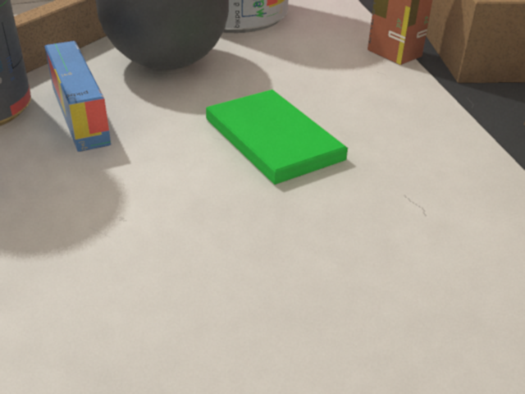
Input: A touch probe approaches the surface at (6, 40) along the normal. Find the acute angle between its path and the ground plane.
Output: 0°.
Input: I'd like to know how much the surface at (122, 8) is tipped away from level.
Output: 77°.
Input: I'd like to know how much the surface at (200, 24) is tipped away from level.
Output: 90°.
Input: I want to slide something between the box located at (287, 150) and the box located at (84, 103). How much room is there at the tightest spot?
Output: 49 mm.
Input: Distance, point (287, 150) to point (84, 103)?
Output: 92 mm.
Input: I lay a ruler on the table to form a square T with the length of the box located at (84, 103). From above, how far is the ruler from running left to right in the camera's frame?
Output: 25°.
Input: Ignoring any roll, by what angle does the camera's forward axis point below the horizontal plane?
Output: 37°.
